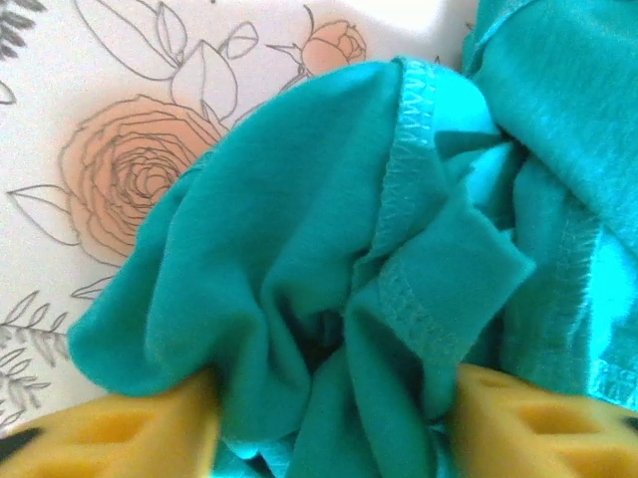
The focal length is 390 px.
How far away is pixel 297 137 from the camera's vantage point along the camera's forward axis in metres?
0.076

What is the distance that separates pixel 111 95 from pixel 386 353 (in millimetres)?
81

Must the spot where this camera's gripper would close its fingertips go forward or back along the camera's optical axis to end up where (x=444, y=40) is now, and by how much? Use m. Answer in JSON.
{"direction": "forward", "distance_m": 0.022}

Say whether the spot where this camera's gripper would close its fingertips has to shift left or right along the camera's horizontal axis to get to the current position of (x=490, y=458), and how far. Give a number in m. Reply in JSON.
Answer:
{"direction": "right", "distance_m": 0.028}

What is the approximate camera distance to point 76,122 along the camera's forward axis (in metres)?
0.083

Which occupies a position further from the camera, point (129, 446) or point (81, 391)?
point (81, 391)

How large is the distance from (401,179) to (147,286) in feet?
0.180

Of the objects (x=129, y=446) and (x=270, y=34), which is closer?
(x=129, y=446)

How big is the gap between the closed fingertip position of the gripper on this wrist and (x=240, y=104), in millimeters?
71

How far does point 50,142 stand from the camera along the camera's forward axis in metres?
0.082

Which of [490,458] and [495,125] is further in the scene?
[495,125]

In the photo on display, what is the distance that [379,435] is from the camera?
74mm

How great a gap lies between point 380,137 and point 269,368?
5.3cm

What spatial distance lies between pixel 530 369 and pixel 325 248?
0.050m

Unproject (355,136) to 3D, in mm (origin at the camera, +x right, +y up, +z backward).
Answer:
(7, 20, -77)

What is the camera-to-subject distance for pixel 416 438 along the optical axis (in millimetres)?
74

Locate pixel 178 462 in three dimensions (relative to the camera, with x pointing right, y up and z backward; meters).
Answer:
(-0.027, -0.041, -0.071)

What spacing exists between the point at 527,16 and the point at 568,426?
0.093 m

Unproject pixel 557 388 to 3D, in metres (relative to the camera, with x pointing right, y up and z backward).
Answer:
(0.046, -0.029, -0.076)

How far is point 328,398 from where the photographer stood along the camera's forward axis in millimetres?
82

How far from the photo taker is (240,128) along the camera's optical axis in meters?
0.073

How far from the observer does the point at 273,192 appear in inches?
3.03

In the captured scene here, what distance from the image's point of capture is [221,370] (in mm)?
83

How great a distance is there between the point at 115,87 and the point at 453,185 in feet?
0.248

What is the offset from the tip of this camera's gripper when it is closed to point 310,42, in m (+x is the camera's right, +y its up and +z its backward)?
(-0.005, 0.086, -0.007)
